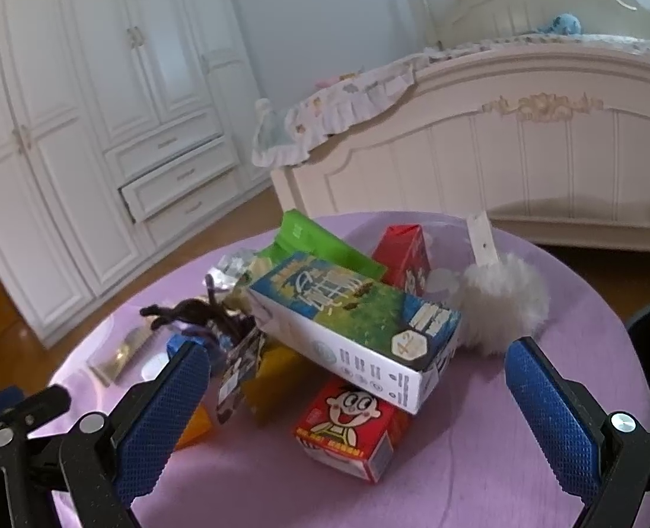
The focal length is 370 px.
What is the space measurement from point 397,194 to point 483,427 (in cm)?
104.9

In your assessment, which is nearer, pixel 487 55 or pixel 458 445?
pixel 458 445

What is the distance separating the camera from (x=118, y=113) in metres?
1.806

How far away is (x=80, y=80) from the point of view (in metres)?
1.566

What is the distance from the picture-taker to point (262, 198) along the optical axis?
255.8 cm

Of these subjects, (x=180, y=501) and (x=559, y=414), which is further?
(x=180, y=501)

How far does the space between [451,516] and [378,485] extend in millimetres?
46

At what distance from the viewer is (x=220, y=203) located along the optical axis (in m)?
2.466

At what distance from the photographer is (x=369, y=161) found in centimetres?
114.1

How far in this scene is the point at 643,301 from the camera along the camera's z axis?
774 millimetres

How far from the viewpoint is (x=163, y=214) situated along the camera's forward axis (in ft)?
7.029

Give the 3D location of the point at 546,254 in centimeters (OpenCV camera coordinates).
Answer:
(19.8, -0.6, 28.7)

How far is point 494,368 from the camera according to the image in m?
0.217

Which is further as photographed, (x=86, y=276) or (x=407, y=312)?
(x=86, y=276)

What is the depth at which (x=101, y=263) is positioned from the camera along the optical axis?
1854 millimetres

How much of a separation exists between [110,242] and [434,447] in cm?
216.7

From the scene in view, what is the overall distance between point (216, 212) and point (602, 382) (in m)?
2.495

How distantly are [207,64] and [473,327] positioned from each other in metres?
2.635

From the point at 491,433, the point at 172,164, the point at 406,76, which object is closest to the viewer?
the point at 491,433

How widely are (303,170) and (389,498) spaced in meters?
1.231

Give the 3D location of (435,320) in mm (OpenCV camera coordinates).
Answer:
(59, 31, 191)

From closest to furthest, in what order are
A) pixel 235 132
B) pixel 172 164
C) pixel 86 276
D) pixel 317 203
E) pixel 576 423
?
1. pixel 576 423
2. pixel 317 203
3. pixel 86 276
4. pixel 172 164
5. pixel 235 132

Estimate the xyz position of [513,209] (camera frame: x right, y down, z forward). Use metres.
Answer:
(0.549, -0.155, 0.963)
